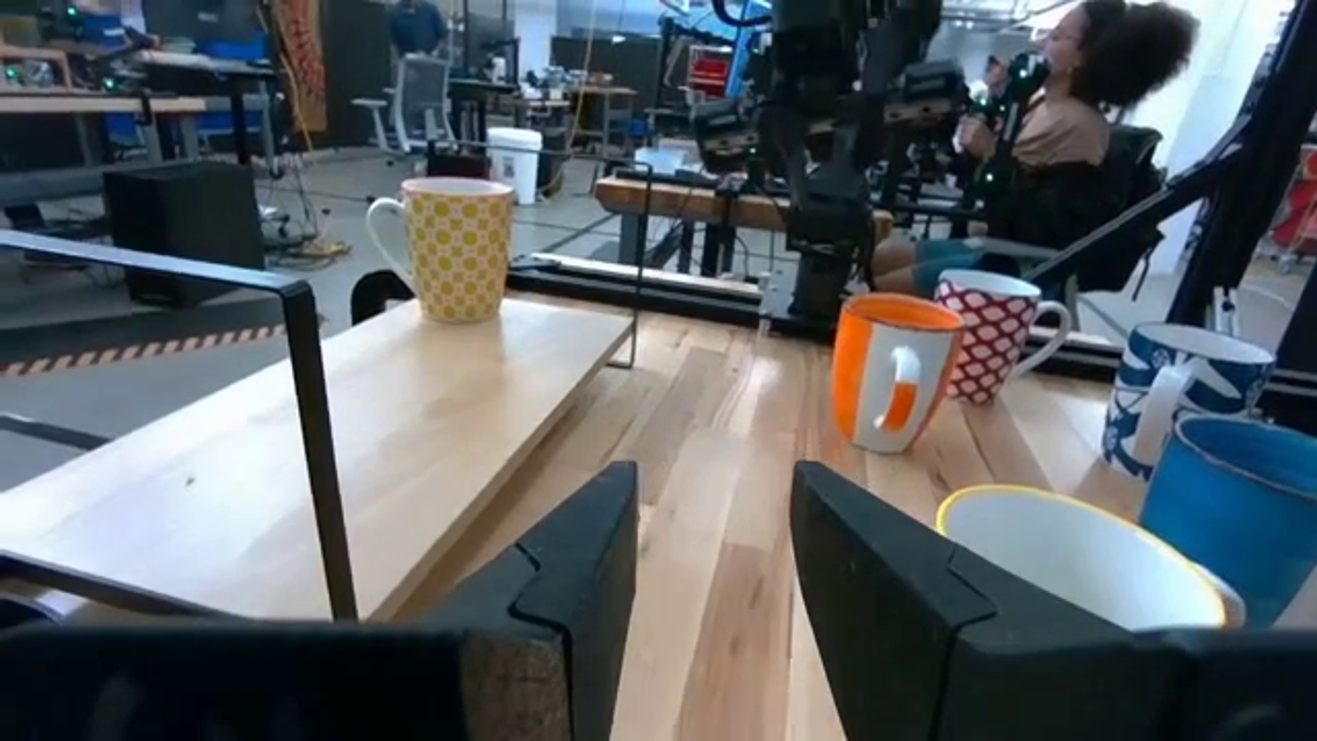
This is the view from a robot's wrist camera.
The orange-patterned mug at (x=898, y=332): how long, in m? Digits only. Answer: 0.121
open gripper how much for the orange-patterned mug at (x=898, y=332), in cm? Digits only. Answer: 8.0
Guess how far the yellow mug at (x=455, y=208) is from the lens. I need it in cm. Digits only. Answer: 50.4
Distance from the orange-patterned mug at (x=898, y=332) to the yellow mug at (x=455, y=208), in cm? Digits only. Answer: 33.5
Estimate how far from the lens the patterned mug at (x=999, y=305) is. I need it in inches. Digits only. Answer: 22.1
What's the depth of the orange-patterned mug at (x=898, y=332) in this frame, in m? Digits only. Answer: 0.451
